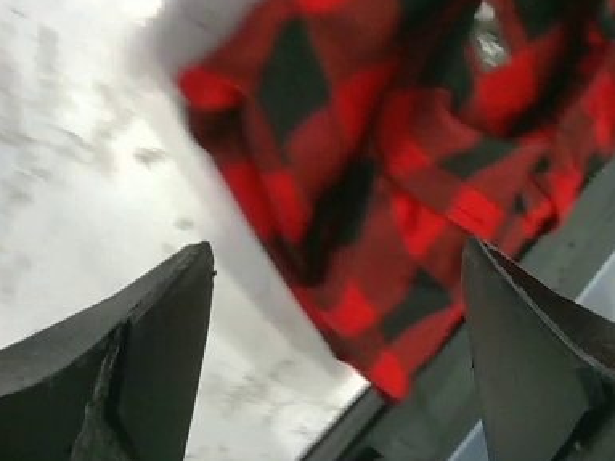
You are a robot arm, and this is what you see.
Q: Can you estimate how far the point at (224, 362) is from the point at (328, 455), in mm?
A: 130 millimeters
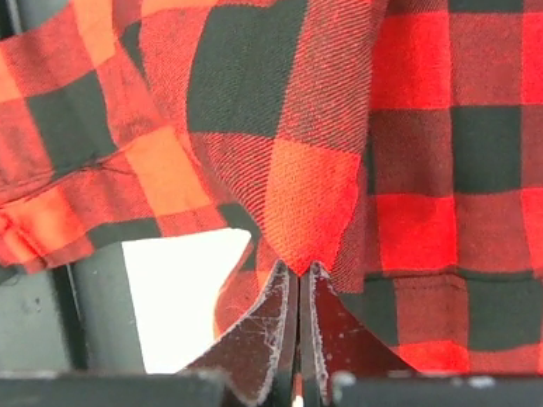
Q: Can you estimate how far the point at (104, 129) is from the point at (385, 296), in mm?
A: 154 millimeters
